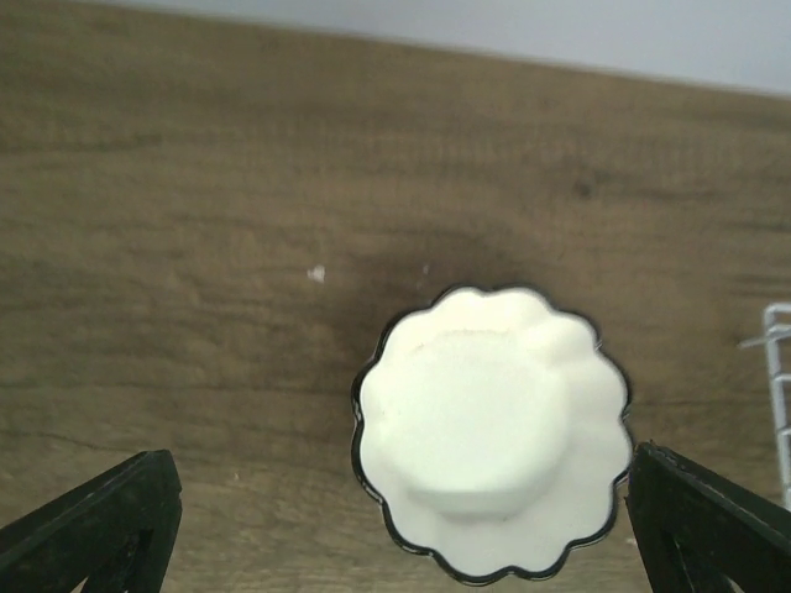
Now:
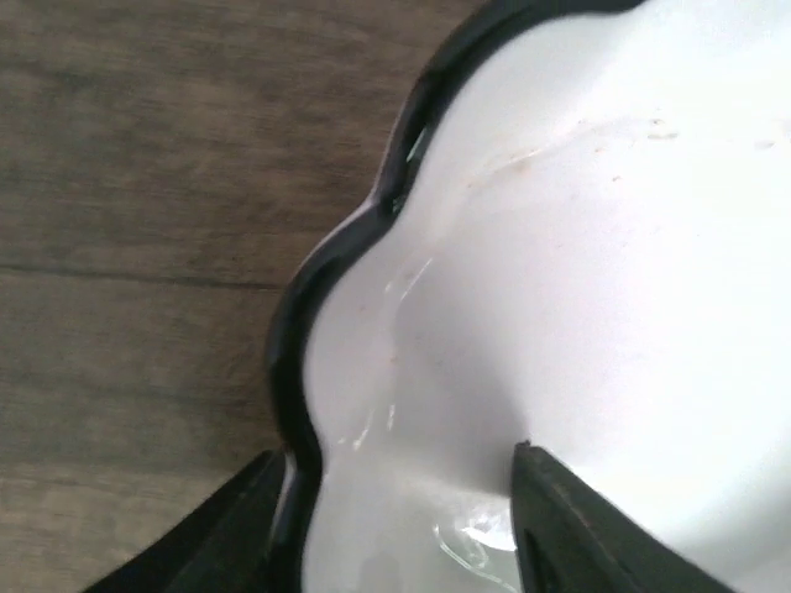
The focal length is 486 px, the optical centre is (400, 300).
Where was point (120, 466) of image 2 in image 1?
[283, 463]
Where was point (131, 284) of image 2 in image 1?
[291, 392]
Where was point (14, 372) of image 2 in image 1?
[249, 426]
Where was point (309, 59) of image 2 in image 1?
[351, 315]
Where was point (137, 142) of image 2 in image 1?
[296, 344]
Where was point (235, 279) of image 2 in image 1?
[327, 389]
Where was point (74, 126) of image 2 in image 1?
[277, 341]
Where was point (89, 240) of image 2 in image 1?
[278, 377]
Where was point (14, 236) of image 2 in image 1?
[254, 377]
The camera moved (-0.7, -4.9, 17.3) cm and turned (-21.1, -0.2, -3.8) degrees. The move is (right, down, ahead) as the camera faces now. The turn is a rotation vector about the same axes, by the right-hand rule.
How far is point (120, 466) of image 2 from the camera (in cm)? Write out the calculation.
In image 1: (283, 463)
Lens distortion: small
Corrected for the turn = (283, 463) rotated by (21.1, 0.2, 3.8) degrees = (286, 271)
Parallax in y = 271 − 466 = -195 px
Pixels from centre = 271 − 300 = -29 px
Depth = (focal length × move down − pixels from centre × move ahead) / parallax = (486 × (-4.9) − (-29) × 17.3) / (-195) = (-2381.4 − (-501.7)) / (-195) = -1879.7 / (-195) = 9.6 cm
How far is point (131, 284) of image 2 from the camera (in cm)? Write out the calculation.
In image 1: (291, 392)
Lens distortion: small
Corrected for the turn = (291, 392) rotated by (21.1, 0.2, 3.8) degrees = (293, 204)
Parallax in x = 293 − 131 = 162 px
Pixels from centre = 293 − 400 = -107 px
Depth = (focal length × move right − pixels from centre × move ahead) / parallax = (486 × (-0.7) − (-107) × 17.3) / 162 = (-340.2 − (-1851.1)) / 162 = 1510.9 / 162 = 9.3 cm
